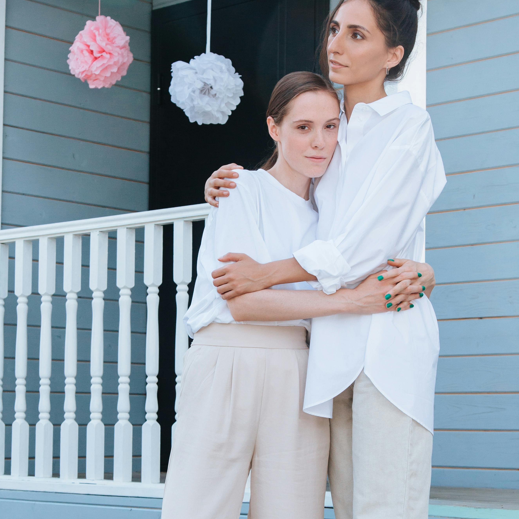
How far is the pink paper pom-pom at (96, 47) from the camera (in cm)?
395.3
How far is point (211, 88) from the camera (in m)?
3.531
